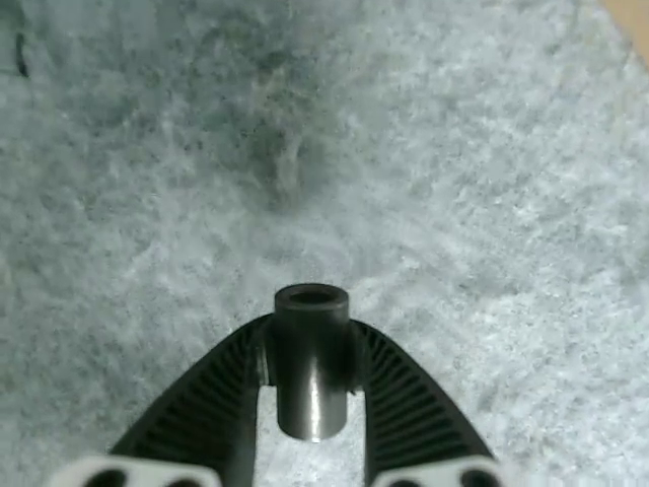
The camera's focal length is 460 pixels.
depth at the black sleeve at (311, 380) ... 4 inches
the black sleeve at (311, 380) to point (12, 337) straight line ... 5 inches
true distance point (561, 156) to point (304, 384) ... 5 inches
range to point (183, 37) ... 7 inches
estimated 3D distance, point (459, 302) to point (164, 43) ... 6 inches
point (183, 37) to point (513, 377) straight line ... 7 inches
